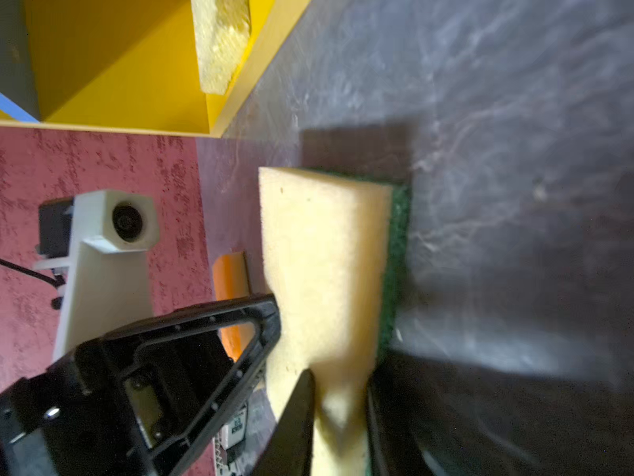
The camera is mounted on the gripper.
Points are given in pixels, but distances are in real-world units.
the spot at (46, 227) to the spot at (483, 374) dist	8 in
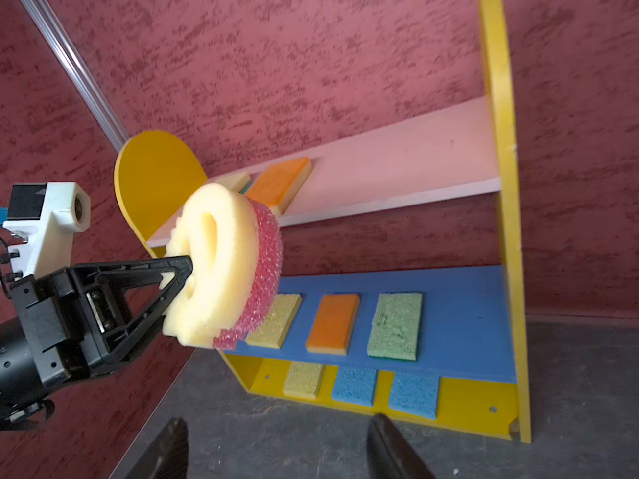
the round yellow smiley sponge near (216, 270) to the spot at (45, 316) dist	4 in
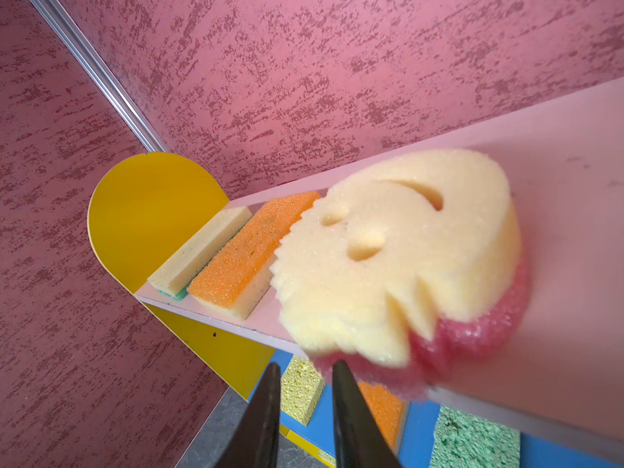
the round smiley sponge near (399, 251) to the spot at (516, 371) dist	2 in
